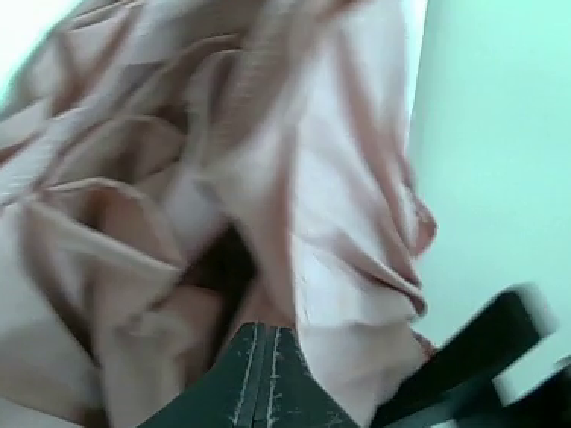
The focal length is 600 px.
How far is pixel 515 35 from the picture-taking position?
0.704 m

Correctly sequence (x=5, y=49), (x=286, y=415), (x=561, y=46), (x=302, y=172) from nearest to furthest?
1. (x=286, y=415)
2. (x=5, y=49)
3. (x=302, y=172)
4. (x=561, y=46)

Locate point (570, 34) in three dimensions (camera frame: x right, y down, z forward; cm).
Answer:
(32.0, -20.0, 67.9)

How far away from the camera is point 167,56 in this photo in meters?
0.198

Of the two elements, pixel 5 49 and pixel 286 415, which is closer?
pixel 286 415

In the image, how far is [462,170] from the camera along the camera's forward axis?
750mm

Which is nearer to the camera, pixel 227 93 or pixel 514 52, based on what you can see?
pixel 227 93

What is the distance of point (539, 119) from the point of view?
70.3 centimetres

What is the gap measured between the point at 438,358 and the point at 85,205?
15.5cm

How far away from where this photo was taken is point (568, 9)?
0.676m

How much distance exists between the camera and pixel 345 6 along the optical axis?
0.638 feet

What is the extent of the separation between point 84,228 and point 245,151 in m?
0.051

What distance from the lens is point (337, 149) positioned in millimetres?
195

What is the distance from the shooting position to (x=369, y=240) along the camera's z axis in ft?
0.685

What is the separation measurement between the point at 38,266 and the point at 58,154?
0.033 meters

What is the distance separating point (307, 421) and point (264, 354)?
35 millimetres

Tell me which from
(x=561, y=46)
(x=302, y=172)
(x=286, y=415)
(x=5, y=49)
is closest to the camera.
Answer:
(x=286, y=415)

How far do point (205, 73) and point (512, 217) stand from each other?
0.619 meters

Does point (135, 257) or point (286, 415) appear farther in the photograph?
point (135, 257)

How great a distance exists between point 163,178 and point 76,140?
0.088 feet

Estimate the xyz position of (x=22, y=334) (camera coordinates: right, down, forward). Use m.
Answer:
(-0.074, 0.034, 0.165)

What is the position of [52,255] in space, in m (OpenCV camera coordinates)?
(-0.066, 0.012, 0.169)

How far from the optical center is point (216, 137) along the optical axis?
179 mm
